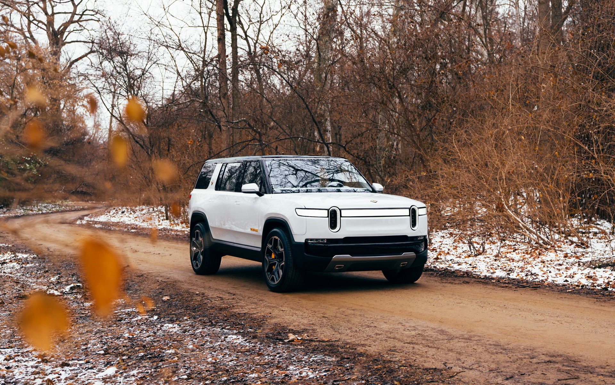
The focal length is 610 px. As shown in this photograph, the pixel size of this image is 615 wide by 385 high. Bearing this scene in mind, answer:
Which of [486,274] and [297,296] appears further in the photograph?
[486,274]

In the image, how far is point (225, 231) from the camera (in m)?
9.90

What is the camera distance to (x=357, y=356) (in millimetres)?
5160

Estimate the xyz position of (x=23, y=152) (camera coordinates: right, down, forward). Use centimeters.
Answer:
(-163, -23, 349)

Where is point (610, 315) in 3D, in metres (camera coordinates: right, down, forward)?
(3.33, 1.35, 6.67)

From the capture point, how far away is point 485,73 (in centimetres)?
1494

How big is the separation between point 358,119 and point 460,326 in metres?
10.8

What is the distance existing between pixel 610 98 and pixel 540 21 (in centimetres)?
425

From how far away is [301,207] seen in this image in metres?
7.98

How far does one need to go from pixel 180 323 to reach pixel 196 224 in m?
4.34

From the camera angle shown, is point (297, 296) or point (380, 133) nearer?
point (297, 296)

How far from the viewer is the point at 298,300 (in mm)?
7855

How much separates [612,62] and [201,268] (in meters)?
8.90

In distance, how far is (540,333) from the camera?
5891mm

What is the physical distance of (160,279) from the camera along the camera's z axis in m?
10.1

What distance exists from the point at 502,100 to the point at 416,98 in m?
2.35

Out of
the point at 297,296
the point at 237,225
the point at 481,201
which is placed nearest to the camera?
the point at 297,296

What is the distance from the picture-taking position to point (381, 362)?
4.95 meters

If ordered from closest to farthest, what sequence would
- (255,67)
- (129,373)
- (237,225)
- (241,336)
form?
(129,373) → (241,336) → (237,225) → (255,67)

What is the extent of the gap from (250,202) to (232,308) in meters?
2.18

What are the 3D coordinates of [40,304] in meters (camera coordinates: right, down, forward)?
(-3.82, 1.59, 8.68)

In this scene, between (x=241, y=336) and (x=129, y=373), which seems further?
(x=241, y=336)

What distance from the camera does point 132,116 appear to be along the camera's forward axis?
12.5 feet
